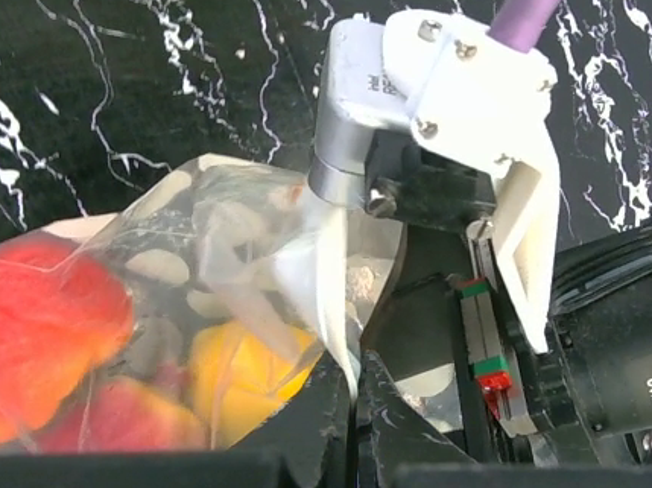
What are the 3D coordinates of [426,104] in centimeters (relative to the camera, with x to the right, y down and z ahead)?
(1.7, -2.3, 10.0)

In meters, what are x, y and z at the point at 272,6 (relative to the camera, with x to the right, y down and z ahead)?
(-0.030, -0.134, 0.347)

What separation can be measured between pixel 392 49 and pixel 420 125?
0.078 ft

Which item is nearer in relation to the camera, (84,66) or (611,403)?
(611,403)

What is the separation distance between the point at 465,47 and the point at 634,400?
10.4 centimetres

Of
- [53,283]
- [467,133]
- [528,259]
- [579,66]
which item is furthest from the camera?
[579,66]

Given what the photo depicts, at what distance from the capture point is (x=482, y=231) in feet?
0.390

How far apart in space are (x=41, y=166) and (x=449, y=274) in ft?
0.649

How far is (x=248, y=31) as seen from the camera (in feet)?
1.112

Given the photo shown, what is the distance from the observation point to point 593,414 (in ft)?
0.490

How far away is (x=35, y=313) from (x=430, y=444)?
206 mm

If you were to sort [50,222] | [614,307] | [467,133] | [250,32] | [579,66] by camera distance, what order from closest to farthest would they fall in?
[467,133] < [614,307] < [50,222] < [250,32] < [579,66]

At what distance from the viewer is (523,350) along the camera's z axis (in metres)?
0.134

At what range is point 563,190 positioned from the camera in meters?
0.447

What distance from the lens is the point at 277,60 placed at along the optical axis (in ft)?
1.133

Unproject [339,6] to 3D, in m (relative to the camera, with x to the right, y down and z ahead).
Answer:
(0.009, -0.143, 0.367)

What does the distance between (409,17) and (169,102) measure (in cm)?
21.3

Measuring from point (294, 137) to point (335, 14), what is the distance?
0.082 metres

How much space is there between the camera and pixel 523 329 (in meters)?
0.135

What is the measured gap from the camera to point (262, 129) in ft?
1.111

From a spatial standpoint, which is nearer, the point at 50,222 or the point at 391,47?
the point at 391,47

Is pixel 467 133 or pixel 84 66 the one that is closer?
pixel 467 133

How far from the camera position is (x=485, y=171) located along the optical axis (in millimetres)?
108
